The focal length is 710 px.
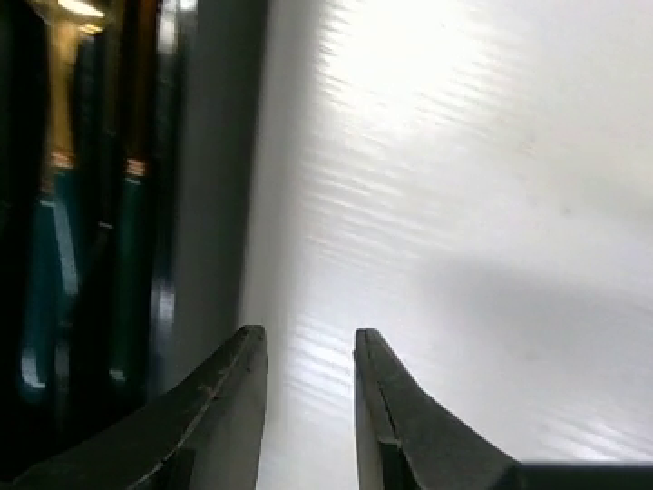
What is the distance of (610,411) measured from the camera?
216mm

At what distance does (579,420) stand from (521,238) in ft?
0.197

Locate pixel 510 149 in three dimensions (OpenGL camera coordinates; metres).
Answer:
(0.054, 0.028, -0.210)

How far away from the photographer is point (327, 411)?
24.8cm

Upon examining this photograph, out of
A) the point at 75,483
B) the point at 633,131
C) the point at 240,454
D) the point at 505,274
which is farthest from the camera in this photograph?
the point at 505,274

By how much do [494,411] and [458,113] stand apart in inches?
3.75

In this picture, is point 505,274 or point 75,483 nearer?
point 75,483

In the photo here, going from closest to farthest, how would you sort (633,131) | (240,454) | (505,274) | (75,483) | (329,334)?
1. (75,483)
2. (240,454)
3. (633,131)
4. (505,274)
5. (329,334)

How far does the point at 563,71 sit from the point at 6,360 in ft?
0.716

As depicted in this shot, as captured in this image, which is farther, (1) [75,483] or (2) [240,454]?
(2) [240,454]

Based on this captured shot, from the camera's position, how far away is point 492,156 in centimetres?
21.2

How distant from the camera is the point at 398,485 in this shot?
0.232 ft

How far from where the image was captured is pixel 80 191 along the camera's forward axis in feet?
0.795

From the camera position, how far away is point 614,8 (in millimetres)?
193

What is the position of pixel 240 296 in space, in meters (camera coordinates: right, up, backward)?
(-0.030, -0.018, -0.250)

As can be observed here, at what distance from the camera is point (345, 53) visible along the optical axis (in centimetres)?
22.1

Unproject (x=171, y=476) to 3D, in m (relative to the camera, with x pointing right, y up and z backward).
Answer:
(-0.016, -0.024, -0.075)

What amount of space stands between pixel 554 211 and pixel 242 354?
122 mm

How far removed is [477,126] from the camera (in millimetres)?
212

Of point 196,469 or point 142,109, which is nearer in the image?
point 196,469

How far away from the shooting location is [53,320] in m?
0.258

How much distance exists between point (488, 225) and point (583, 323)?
0.134 ft

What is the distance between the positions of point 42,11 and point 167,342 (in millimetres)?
116
